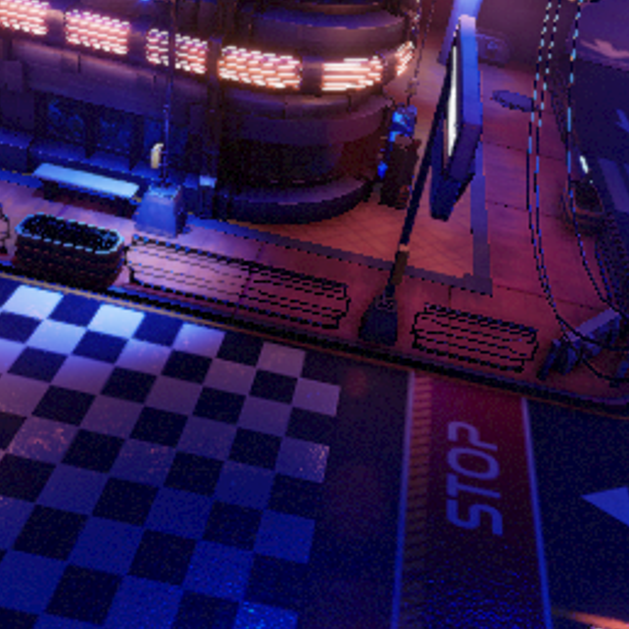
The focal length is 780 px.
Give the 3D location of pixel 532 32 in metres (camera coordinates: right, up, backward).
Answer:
(10.63, 13.57, -37.13)

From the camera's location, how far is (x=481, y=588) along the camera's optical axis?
13.1 m

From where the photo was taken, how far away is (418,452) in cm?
1545

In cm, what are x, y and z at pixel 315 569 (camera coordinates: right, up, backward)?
(6, -421, -1288)

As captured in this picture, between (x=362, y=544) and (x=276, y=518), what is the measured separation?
1.55 meters

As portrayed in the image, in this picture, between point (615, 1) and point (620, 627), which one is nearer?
point (620, 627)

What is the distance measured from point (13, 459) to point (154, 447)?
2366 millimetres

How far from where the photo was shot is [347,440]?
15.4m

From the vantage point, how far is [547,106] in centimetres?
3345

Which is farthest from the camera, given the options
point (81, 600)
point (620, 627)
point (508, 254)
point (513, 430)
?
point (508, 254)

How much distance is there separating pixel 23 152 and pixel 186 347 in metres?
7.84

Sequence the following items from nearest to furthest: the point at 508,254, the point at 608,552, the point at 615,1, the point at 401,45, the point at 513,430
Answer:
1. the point at 608,552
2. the point at 513,430
3. the point at 401,45
4. the point at 508,254
5. the point at 615,1

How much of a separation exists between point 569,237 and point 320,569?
1490 cm

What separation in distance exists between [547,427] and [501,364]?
192cm

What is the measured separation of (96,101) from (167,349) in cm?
710

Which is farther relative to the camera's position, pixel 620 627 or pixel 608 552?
pixel 608 552

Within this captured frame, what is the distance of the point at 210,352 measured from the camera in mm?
16819

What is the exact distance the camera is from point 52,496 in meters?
13.2

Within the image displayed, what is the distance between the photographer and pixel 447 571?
1326cm

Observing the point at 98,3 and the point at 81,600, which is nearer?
the point at 81,600

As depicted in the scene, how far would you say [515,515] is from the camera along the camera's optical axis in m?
14.5

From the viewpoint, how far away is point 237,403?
15.7 metres

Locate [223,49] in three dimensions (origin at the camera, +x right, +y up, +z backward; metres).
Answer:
(-2.00, 5.94, -17.71)
